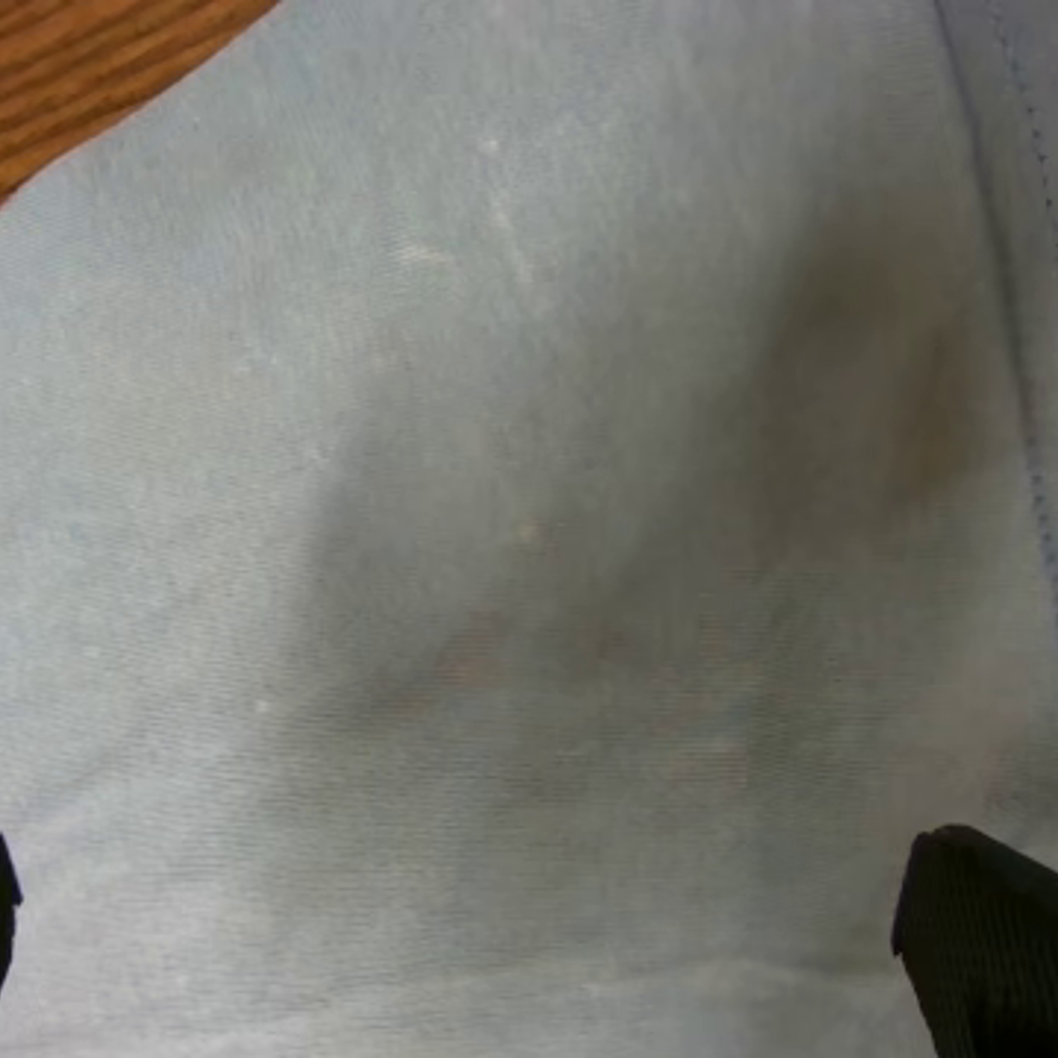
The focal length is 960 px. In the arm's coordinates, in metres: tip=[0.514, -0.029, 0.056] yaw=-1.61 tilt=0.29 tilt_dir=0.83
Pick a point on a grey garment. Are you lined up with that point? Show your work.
Grey garment: pixel (512, 509)
Where the gripper would land: (540, 659)
Error right in the picture ≈ -0.005 m
Error up in the picture ≈ 0.024 m
Picture right, in the arm's axes = (cos(yaw), sin(yaw)) = (cos(-1.61), sin(-1.61)) = (-0.039, -0.999)
Picture up, in the arm's axes = (-sin(yaw), cos(yaw)) = (0.999, -0.039)
Move = error right · picture right + error up · picture up = -0.005 · (-0.039, -0.999) + 0.024 · (0.999, -0.039) = (0.024, 0.004) m
Goal = tip + move = (0.514, -0.029) + (0.024, 0.004) = (0.538, -0.025) m
Distance to move = √(0.024² + 0.004²) = 0.024 m
Lined up (within 0.02 m)? 0.024 ≥ 0.02, so no
